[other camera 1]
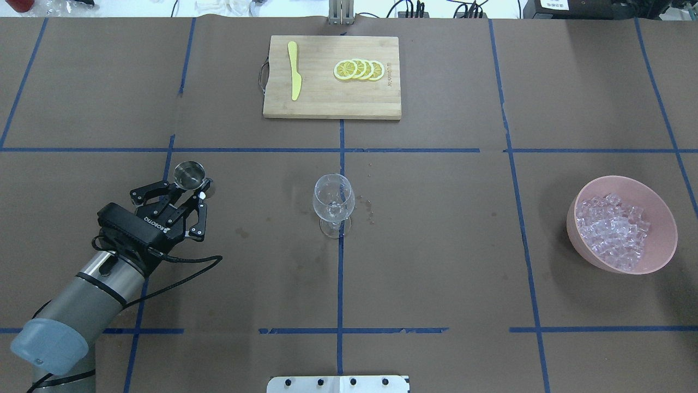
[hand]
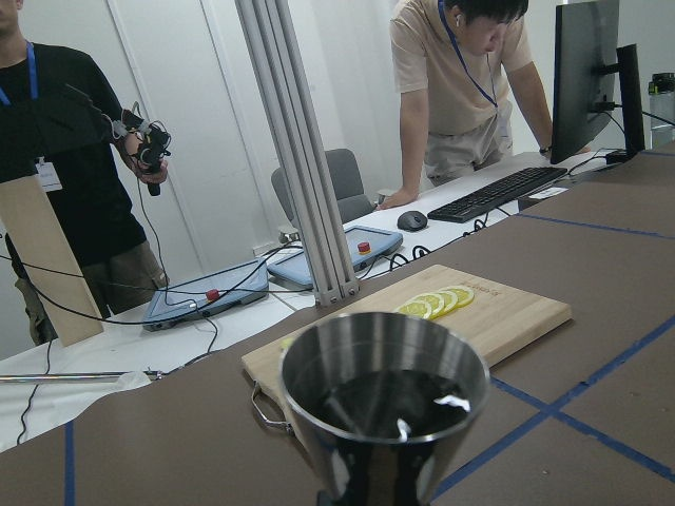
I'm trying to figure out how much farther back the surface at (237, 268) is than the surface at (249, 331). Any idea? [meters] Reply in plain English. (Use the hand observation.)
The depth gap between the surface at (249, 331) and the farther surface at (237, 268) is 0.30m.
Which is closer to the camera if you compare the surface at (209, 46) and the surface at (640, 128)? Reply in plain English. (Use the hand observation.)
Measured from the camera, the closer of the surface at (209, 46) and the surface at (640, 128) is the surface at (640, 128).
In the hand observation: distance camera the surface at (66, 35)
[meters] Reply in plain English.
The estimated depth of the surface at (66, 35) from the camera is 2.18m.
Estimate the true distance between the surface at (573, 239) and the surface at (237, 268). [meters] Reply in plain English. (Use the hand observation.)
Measured in 3D, the distance from the surface at (573, 239) to the surface at (237, 268) is 0.82m.
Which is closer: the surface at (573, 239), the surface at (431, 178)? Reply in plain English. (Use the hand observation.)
When the surface at (573, 239) and the surface at (431, 178) are compared by distance to the camera, the closer is the surface at (573, 239).
